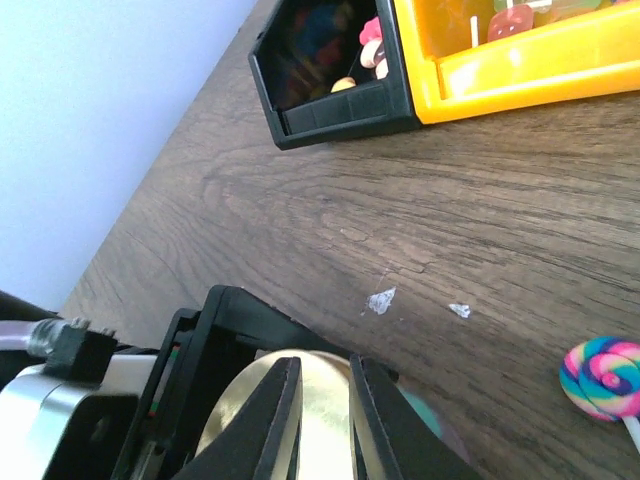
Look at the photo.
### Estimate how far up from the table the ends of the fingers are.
The drop is 8.5 centimeters.

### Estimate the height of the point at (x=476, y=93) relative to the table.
Its height is 3.4 centimeters.

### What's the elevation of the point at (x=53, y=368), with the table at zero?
It's 12.1 centimeters up.

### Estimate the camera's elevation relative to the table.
The camera is at 16.1 centimeters.

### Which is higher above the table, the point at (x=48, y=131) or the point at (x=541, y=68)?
The point at (x=48, y=131) is higher.

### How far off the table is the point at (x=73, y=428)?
Its height is 11.3 centimeters.

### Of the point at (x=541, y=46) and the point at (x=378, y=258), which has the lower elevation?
The point at (x=378, y=258) is lower.

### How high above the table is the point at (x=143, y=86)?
It's 5.8 centimeters up.

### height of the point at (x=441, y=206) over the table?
It's 0.0 centimeters up.

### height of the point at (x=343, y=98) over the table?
It's 4.3 centimeters up.

